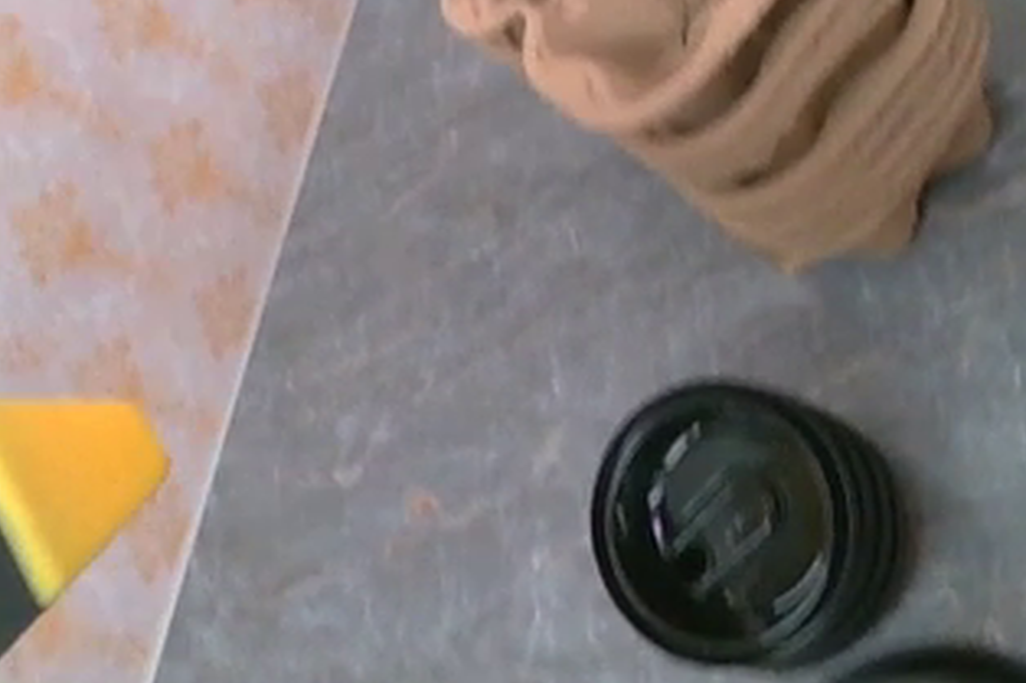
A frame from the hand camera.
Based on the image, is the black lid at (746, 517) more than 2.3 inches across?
yes
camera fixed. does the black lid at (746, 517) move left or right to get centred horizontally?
left
